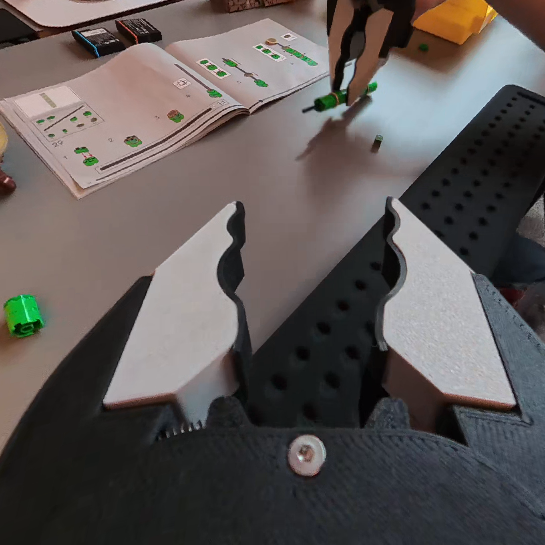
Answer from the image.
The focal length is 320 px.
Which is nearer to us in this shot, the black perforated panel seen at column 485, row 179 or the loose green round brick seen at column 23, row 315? loose green round brick
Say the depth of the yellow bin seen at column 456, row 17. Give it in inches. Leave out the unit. 16.8
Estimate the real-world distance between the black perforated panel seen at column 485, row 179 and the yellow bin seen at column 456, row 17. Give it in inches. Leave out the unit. 14.1
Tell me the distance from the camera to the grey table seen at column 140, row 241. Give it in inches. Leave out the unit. 10.9
